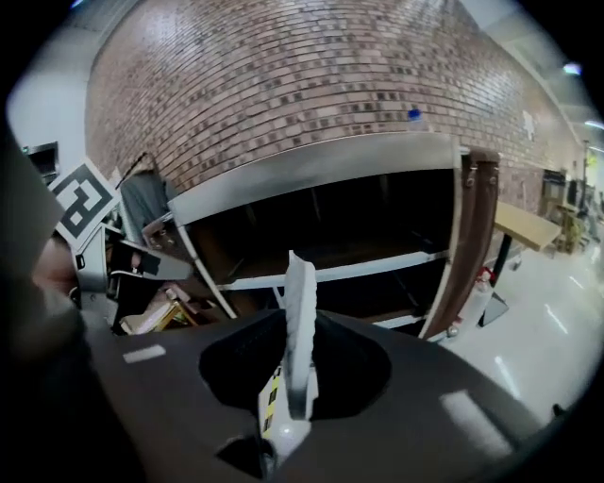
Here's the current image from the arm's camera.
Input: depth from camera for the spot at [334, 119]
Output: Its depth is about 59.3 centimetres.
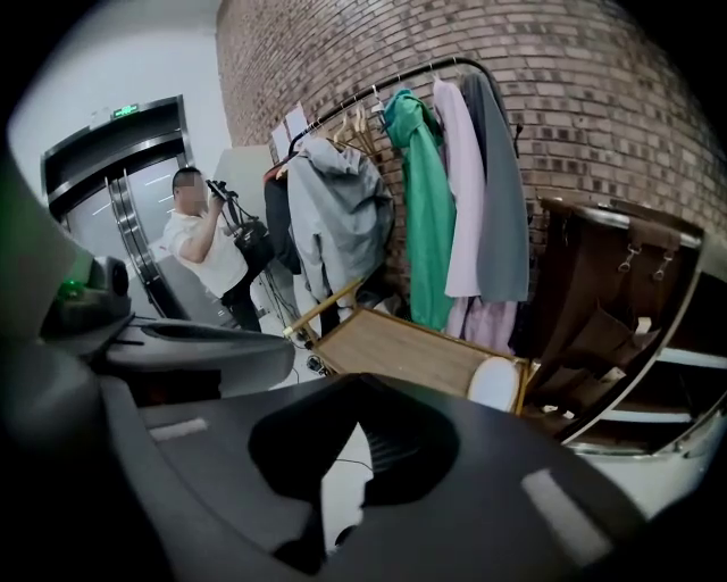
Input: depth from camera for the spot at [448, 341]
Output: Its depth is about 50.8 centimetres.
